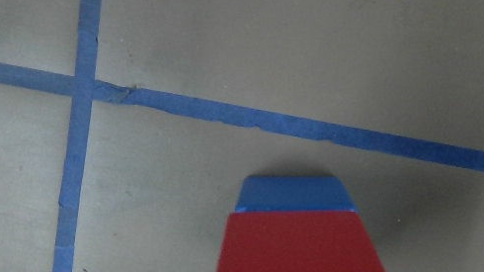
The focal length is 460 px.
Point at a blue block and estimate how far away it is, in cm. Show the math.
Pixel: (265, 193)
Endpoints: (240, 194), (347, 193)
Size in pixels = √((347 - 240)² + (194 - 193)²) = 107 px
Actual size ≈ 4.7 cm
Depth = focal length × actual size / size in pixels = 460 × 4.7 / 107 = 20.2 cm
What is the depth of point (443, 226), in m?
0.23
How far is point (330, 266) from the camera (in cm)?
13.8
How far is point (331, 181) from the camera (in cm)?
21.9
